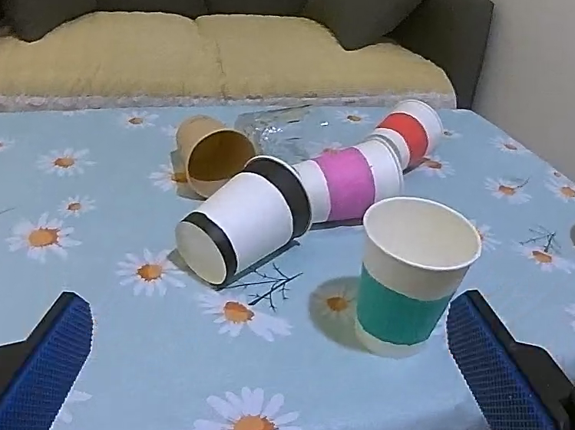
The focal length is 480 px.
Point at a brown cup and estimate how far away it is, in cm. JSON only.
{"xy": [213, 149], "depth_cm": 44.8}
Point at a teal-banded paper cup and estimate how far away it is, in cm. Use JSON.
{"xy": [421, 245], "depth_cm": 27.7}
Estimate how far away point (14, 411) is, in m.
0.070
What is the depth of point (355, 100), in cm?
102.5
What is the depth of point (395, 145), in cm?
49.7
